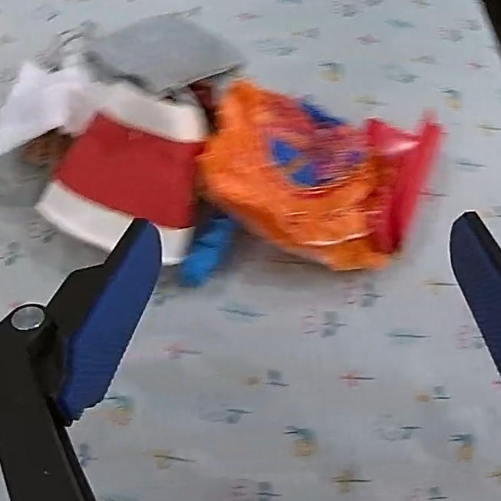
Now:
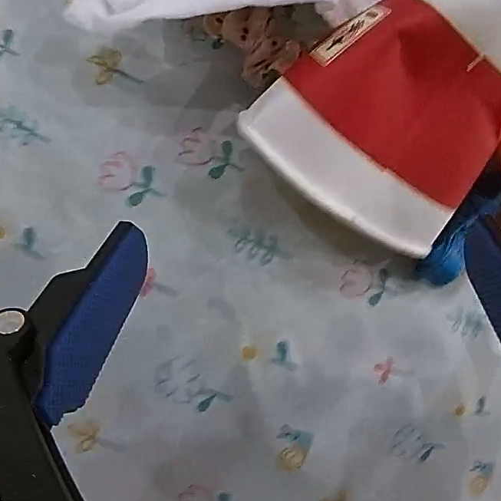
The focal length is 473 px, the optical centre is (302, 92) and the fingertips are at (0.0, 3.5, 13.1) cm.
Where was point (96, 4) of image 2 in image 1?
out of view
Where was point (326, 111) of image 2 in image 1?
[79, 189]
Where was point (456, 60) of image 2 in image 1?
[125, 139]
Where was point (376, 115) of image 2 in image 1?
[99, 183]
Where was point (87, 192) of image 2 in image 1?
out of view
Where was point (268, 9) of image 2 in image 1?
[38, 140]
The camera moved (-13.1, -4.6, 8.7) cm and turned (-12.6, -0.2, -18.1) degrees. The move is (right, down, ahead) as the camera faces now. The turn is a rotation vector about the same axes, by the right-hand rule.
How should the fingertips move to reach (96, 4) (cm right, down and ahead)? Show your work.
In image 1: out of view, so can't triangulate
Depth: about 14.5 cm
Right of the camera: about -6.9 cm
Down from the camera: about -2.9 cm
From the fingertips = (right, down, depth) - fingertips = (-6.9, -2.9, 14.5) - (0.0, 3.5, 13.1) = (-6.9, -6.4, 1.4) cm
Is that point where the fingertips would close? no
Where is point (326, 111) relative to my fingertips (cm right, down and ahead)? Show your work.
In image 1: (79, 189)
Lens distortion: too large to triangulate
Depth: about 14.2 cm
Right of the camera = (x - centre x) * depth / focal length = (326 - 302) * 14.2 / 473 = 0.7 cm
Down from the camera = (y - centre y) * depth / focal length = (111 - 92) * 14.2 / 473 = 0.6 cm
From the fingertips = (right, down, depth) - fingertips = (0.7, 0.6, 14.2) - (0.0, 3.5, 13.1) = (0.7, -2.9, 1.1) cm
Is that point where the fingertips would close? no
